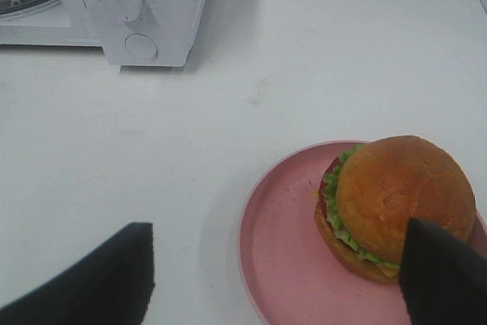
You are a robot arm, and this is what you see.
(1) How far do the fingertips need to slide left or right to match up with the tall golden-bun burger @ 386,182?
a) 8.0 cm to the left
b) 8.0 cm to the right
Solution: b
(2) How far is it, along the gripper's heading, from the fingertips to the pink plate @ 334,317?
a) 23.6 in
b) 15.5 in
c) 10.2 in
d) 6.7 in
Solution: d
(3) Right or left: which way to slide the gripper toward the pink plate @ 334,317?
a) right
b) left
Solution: a
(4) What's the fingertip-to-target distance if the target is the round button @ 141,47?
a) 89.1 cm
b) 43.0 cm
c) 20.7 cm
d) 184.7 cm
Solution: b
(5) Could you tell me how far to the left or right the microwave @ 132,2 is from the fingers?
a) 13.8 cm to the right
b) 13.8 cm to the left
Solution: b
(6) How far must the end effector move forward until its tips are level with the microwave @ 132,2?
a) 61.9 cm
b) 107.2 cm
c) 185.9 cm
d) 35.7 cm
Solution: d
